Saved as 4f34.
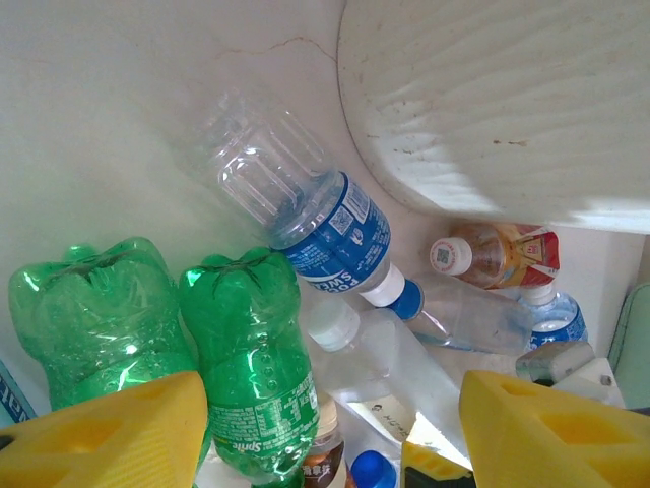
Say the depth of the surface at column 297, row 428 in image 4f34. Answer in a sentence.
The photo places the surface at column 297, row 428 in image 4f34 at a depth of 0.206 meters.
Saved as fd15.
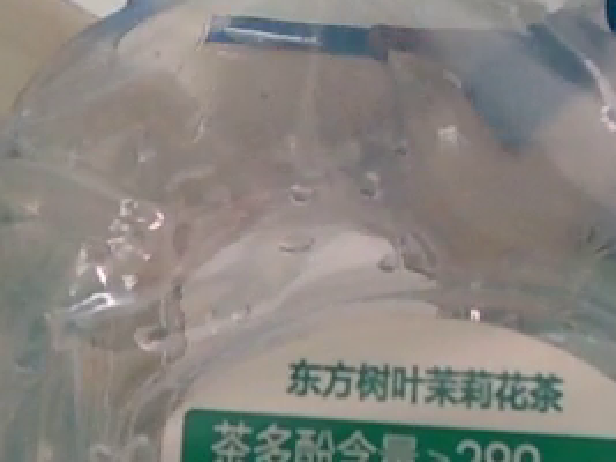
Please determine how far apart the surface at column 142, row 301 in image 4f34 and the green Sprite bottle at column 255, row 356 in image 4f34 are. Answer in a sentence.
Taking depth into account, the surface at column 142, row 301 in image 4f34 and the green Sprite bottle at column 255, row 356 in image 4f34 are 0.061 meters apart.
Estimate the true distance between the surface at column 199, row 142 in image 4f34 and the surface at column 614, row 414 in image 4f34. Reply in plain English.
Straight-line distance, the surface at column 199, row 142 in image 4f34 to the surface at column 614, row 414 in image 4f34: 0.220 meters.
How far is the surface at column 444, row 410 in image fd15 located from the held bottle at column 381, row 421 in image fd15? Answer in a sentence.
The 3D distance between the surface at column 444, row 410 in image fd15 and the held bottle at column 381, row 421 in image fd15 comes to 0.004 meters.
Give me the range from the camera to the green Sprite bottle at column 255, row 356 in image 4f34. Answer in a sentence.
From where the picture was taken, the green Sprite bottle at column 255, row 356 in image 4f34 is about 0.198 meters away.
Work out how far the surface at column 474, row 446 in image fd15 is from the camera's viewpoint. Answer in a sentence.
The surface at column 474, row 446 in image fd15 lies at roughly 0.058 meters from the camera.
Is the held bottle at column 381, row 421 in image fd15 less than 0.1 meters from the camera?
Yes
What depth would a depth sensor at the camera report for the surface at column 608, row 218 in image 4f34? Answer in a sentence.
The camera is separated from the surface at column 608, row 218 in image 4f34 by 0.205 meters.
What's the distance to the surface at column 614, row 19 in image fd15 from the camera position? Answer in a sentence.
The surface at column 614, row 19 in image fd15 sits 0.780 meters from the camera.
